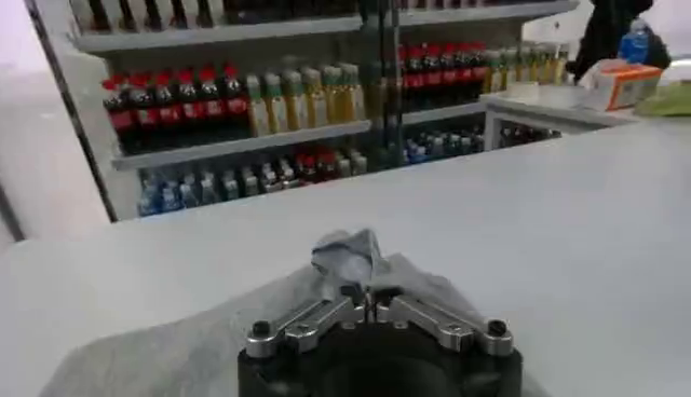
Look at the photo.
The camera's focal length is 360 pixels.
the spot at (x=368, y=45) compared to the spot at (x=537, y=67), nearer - the spot at (x=368, y=45)
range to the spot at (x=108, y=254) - 43 cm
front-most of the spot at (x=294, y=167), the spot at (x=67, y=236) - the spot at (x=67, y=236)
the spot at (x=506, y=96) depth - 124 cm
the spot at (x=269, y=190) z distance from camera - 133 cm
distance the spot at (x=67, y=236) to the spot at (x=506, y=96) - 128 cm
